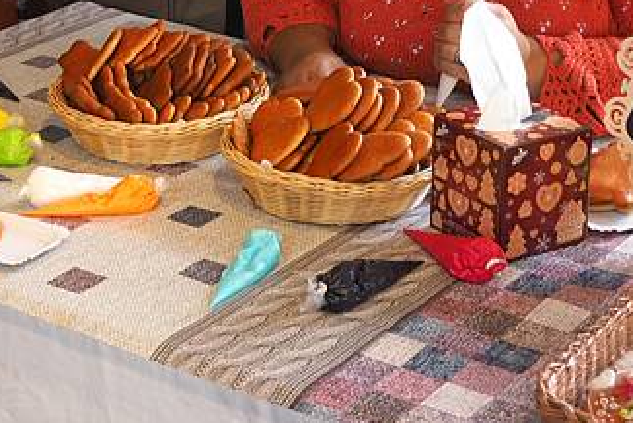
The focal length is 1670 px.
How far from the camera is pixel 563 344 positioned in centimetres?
163

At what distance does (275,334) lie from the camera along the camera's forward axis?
165cm

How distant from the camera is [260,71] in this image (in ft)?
7.24

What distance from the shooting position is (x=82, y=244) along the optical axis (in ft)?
6.02

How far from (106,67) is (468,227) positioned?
20.9 inches

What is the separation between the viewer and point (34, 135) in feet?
6.86

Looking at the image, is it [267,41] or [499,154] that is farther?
[267,41]

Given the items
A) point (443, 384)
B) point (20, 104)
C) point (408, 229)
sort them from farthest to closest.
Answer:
point (20, 104) → point (408, 229) → point (443, 384)

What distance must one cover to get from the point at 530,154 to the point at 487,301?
0.16m

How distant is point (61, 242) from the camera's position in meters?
1.83

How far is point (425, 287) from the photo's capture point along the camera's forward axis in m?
1.74

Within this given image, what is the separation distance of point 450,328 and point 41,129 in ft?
2.34

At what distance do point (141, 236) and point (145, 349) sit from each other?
0.80ft

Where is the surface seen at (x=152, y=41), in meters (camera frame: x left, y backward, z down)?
(0.21, -2.11, -0.22)

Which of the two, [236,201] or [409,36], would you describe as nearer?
[236,201]

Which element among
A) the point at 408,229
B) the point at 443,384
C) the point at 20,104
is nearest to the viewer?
the point at 443,384

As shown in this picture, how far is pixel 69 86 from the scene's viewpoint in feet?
6.75

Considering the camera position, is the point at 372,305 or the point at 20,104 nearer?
the point at 372,305

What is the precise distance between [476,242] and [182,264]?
0.31m

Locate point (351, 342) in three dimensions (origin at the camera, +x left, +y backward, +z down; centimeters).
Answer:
(-3, -164, 13)

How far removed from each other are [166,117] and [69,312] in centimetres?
38

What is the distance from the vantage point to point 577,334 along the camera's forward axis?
5.33 feet

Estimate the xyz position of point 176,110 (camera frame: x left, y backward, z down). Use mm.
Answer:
(170, -2018, -123)
